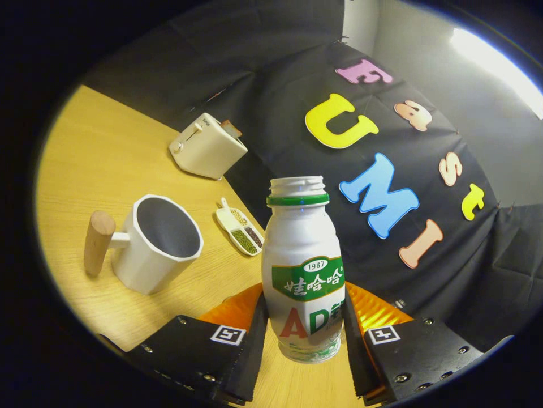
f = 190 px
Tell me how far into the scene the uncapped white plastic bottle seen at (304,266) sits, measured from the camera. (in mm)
approximately 92 mm
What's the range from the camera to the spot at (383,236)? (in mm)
approximately 769 mm
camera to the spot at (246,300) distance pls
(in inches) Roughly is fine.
approximately 4 in
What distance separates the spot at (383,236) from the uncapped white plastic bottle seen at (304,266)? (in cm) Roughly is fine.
approximately 87 cm
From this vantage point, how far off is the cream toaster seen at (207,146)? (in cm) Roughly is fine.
approximately 53 cm
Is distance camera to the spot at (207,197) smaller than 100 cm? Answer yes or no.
yes
